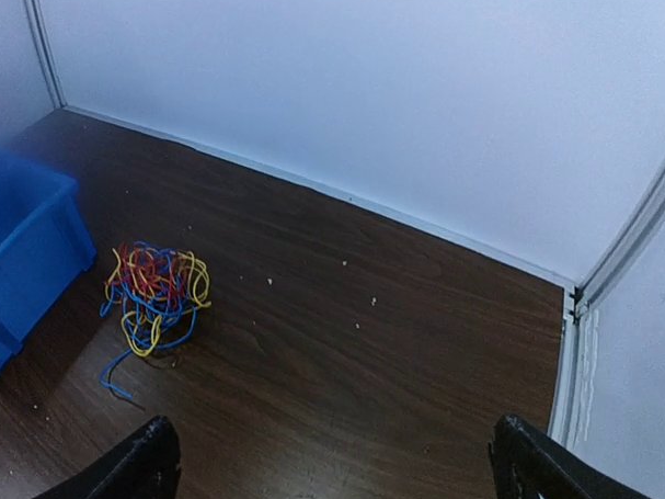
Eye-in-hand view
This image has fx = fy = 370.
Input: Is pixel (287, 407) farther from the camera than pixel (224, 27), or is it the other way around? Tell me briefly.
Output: That's pixel (224, 27).
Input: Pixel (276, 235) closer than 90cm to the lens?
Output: yes
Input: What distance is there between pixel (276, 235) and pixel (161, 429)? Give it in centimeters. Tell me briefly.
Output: About 36.9cm.
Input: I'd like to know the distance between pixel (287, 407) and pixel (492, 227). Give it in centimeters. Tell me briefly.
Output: roughly 32.8cm
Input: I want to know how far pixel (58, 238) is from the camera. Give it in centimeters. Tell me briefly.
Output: Somewhere near 33.4cm.
